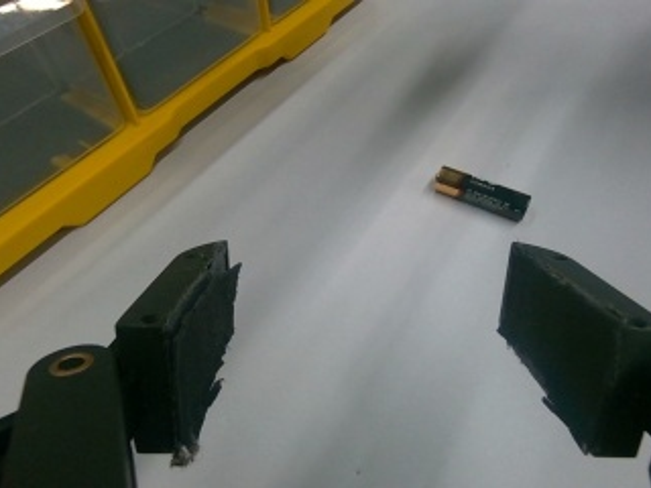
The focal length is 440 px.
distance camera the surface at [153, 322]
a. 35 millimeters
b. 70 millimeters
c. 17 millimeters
b
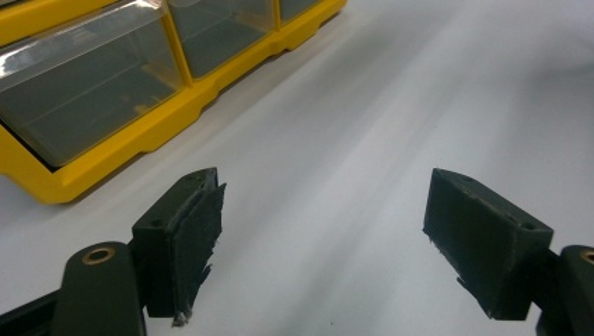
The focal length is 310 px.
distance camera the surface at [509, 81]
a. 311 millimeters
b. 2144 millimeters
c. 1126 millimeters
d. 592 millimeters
a
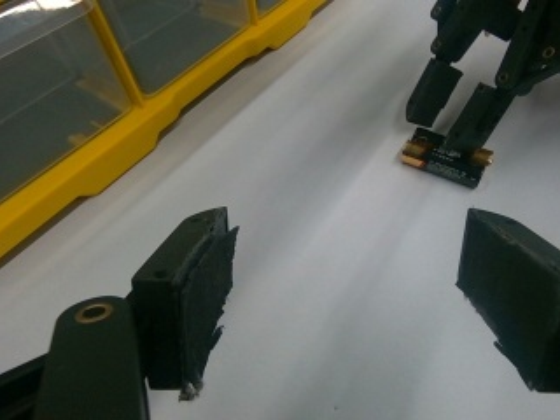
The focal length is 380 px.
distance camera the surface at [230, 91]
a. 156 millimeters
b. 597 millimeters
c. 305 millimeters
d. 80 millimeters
c
